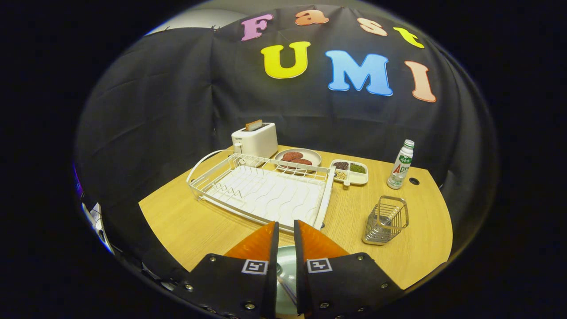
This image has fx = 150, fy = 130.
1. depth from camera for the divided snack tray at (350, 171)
About 52.3 centimeters.
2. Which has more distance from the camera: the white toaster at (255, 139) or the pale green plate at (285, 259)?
The white toaster.
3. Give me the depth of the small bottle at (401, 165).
About 37.5 centimeters.
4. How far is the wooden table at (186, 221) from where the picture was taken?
About 32.1 centimeters.
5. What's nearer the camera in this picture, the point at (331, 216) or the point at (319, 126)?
The point at (331, 216).
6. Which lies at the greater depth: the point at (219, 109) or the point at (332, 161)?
The point at (219, 109).
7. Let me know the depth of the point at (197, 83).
About 66.9 centimeters.
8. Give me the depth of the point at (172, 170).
About 74.4 centimeters.
